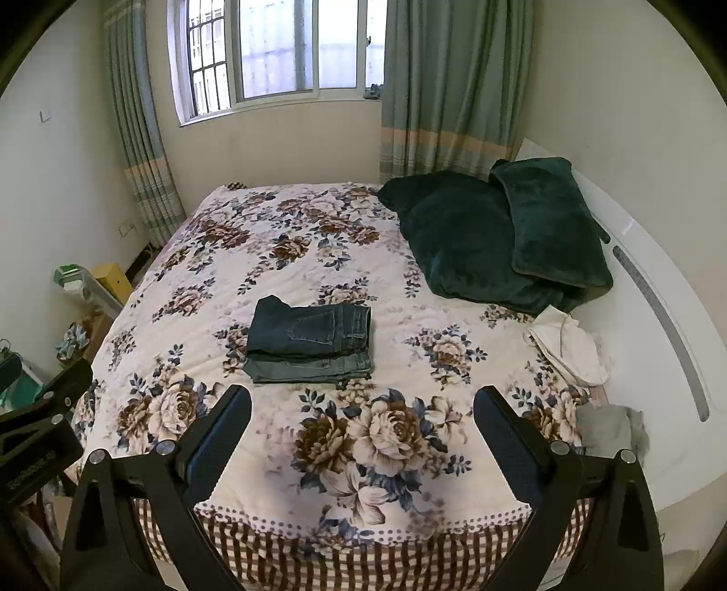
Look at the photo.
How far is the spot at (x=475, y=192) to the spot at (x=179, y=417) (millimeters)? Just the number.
1332
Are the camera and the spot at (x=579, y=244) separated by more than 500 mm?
yes
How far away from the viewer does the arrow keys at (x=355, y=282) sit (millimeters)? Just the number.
not found
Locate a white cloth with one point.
(x=568, y=346)
